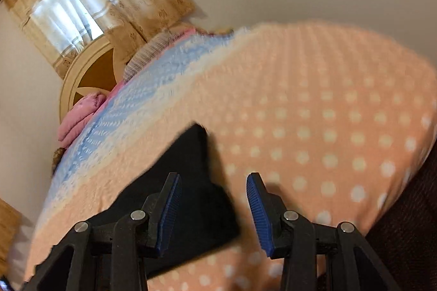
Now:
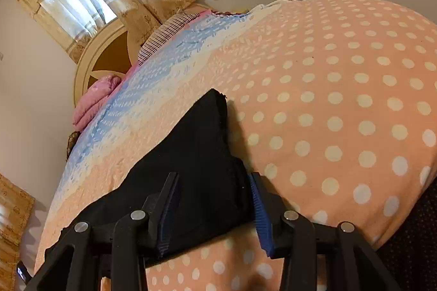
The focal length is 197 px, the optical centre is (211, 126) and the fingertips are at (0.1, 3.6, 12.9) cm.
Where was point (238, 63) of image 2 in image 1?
[219, 93]
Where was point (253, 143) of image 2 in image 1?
[231, 173]
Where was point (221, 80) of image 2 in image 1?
[203, 110]
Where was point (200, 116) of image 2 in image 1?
[184, 144]
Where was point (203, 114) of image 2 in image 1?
[186, 142]
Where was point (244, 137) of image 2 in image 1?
[223, 166]
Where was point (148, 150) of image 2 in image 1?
[135, 174]
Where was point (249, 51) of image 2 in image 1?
[229, 81]
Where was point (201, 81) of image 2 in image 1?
[185, 108]
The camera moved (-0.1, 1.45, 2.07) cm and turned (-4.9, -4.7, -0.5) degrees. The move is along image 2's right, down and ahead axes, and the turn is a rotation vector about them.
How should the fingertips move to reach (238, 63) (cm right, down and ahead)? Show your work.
Match in image 1: (219, 93)
Lens distortion: too large to triangulate
Depth: about 25.9 cm
Right of the camera: about 3.7 cm
Down from the camera: about -8.7 cm
Offset = (right, down, depth) - fingertips = (3.7, -8.7, 25.9) - (0.1, 3.6, 12.9) = (3.6, -12.3, 13.0) cm
If I closed now, would that point be between the fingertips? no
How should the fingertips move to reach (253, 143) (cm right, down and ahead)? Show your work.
Match in image 1: (231, 173)
Lens distortion: too large to triangulate
Depth: about 13.9 cm
Right of the camera = (x - centre x) * depth / focal length = (253 - 211) * 13.9 / 197 = 3.0 cm
Down from the camera = (y - centre y) * depth / focal length = (143 - 126) * 13.9 / 197 = 1.2 cm
Offset = (right, down, depth) - fingertips = (3.0, 1.2, 13.9) - (0.1, 3.6, 12.9) = (2.9, -2.4, 1.0) cm
If I closed now, would that point be between the fingertips? no
